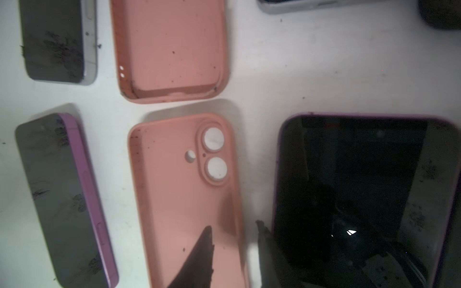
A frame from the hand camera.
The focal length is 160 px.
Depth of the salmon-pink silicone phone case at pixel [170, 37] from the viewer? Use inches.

4.0 inches

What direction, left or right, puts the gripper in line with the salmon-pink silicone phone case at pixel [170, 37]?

left

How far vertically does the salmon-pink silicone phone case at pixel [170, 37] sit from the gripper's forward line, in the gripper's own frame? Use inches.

up: 3.8 inches

